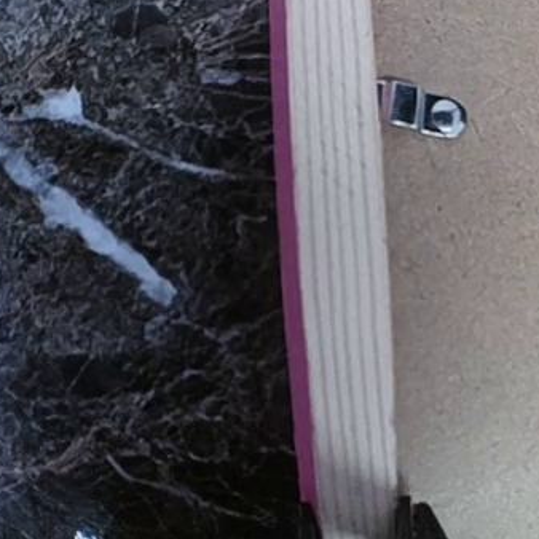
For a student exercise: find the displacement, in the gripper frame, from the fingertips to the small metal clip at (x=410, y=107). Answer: right 10 millimeters, up 69 millimeters, forward 38 millimeters
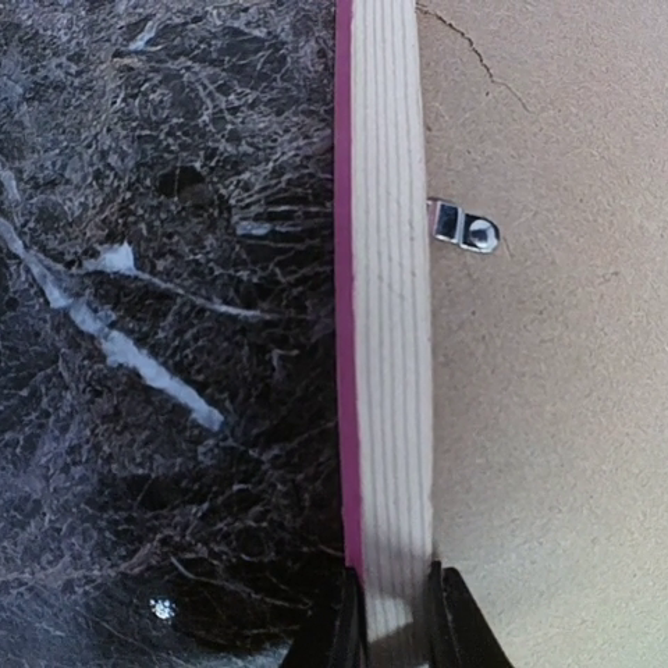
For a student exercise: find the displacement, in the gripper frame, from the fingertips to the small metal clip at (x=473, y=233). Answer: right 17 millimeters, up 66 millimeters, forward 40 millimeters
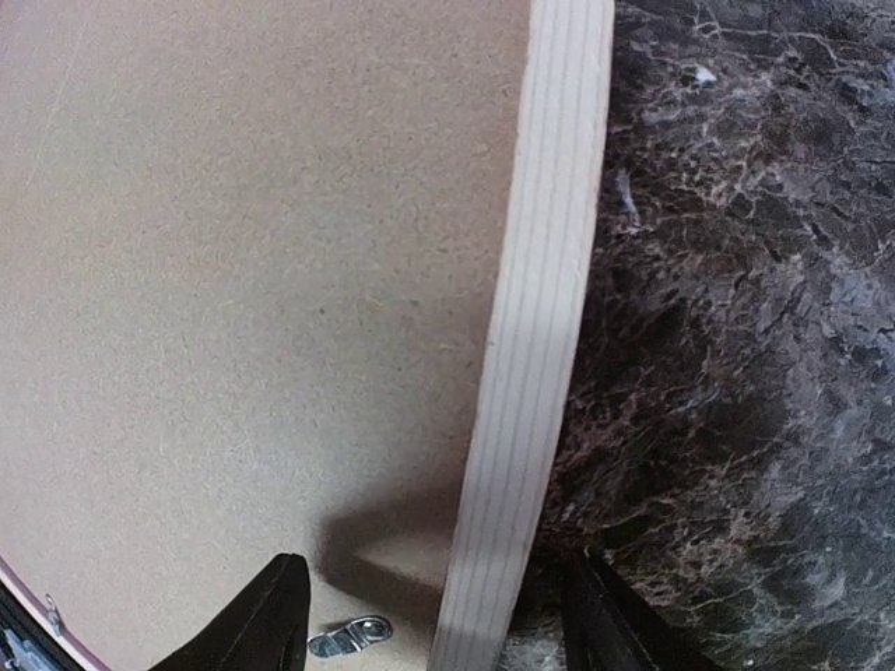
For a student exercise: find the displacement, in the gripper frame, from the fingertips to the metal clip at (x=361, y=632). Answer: left 19 millimeters, down 28 millimeters, forward 1 millimeter
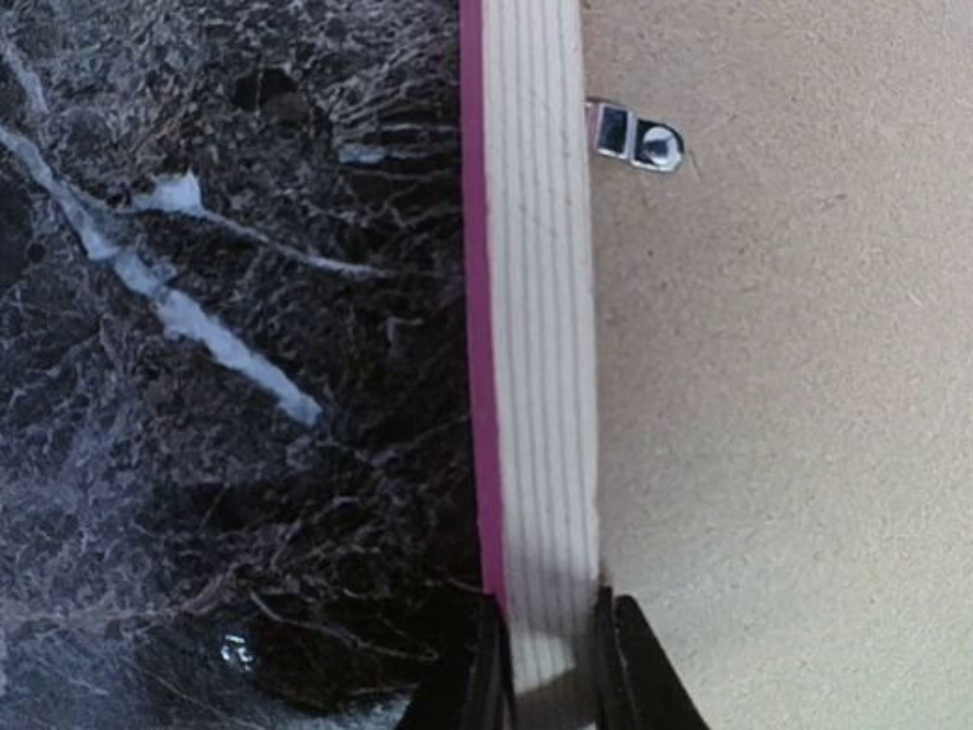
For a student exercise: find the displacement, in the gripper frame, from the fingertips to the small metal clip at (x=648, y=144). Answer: right 16 millimeters, up 67 millimeters, forward 39 millimeters
